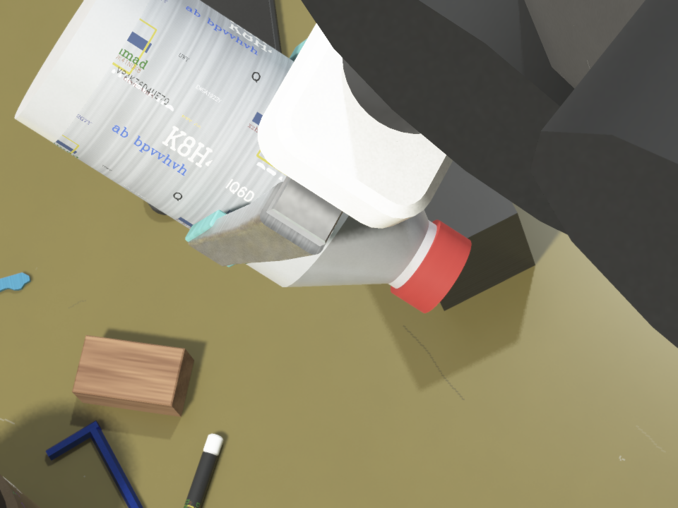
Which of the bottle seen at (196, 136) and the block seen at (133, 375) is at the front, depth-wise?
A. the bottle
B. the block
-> A.
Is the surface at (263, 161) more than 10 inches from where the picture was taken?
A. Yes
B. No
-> A.
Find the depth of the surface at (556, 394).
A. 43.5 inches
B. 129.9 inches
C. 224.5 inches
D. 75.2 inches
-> A.
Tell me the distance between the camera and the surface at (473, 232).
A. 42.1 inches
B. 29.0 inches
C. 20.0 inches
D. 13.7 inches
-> A.
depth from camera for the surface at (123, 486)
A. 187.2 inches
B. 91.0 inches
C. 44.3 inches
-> C.
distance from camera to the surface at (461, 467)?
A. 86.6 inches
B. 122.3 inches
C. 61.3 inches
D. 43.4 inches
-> D.
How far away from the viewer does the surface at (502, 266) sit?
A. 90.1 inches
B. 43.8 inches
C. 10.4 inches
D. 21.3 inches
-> B.
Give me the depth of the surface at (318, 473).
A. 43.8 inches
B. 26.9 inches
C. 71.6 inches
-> A.
